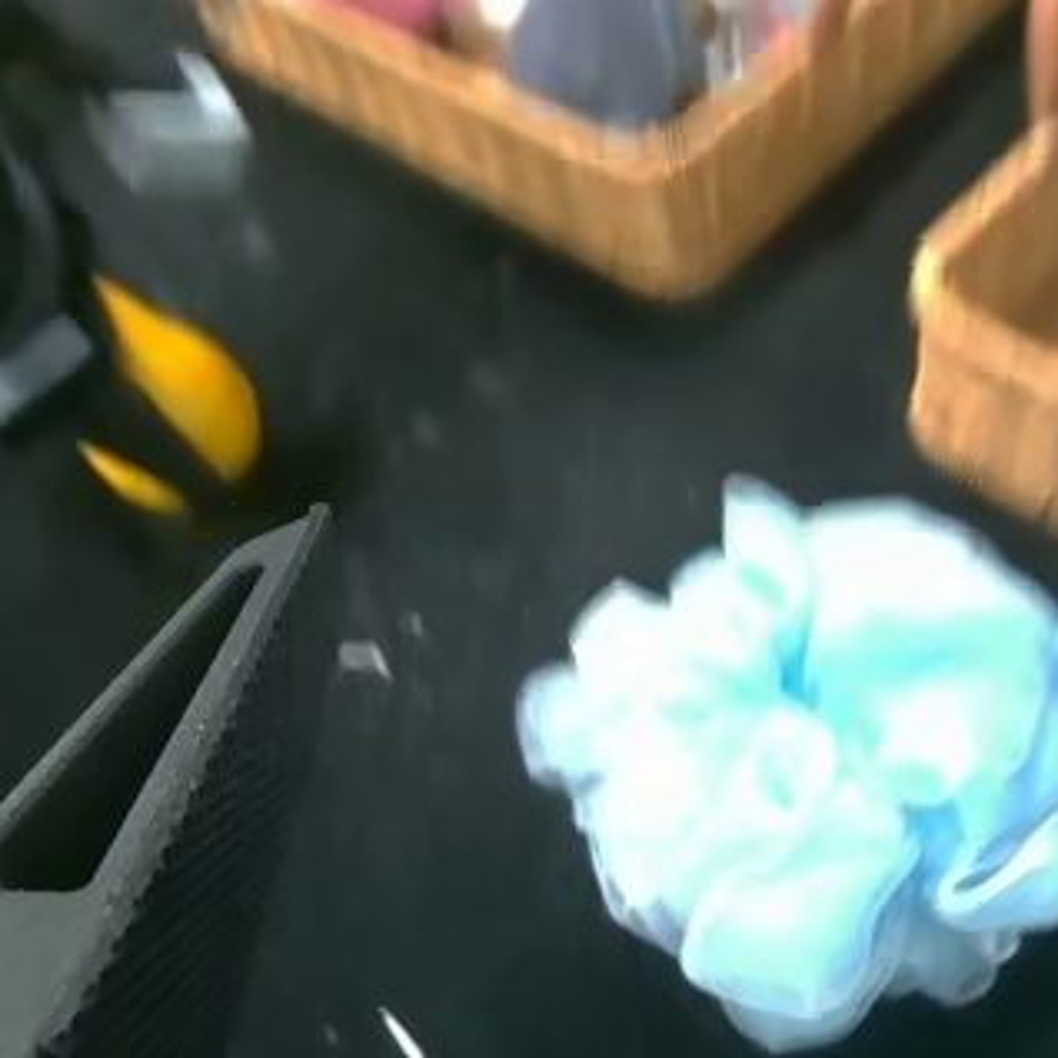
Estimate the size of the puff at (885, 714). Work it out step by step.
Actual size ≈ 13.2 cm
Edges: (632, 934), (1032, 587)
Size in the image = √((1032 − 632)² + (934 − 587)²) = 530 px
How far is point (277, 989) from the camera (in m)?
0.345
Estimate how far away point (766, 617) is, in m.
0.260
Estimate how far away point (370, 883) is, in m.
0.356
